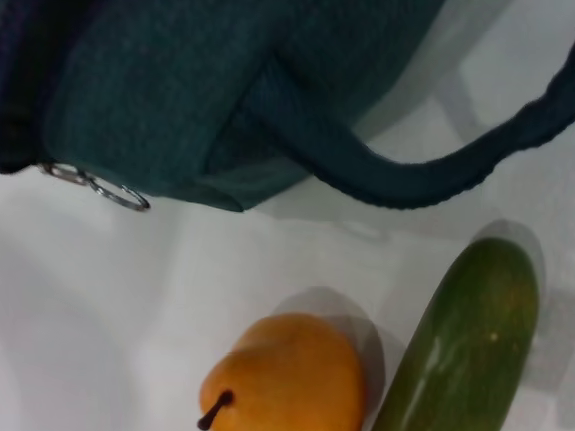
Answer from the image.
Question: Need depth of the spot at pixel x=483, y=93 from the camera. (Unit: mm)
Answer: 277 mm

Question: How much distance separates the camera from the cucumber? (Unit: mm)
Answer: 227 mm

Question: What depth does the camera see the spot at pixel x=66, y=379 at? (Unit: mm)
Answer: 343 mm

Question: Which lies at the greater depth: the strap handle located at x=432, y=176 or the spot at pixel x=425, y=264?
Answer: the spot at pixel x=425, y=264

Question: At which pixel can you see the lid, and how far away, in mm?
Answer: I don't see the lid anywhere in the frame.

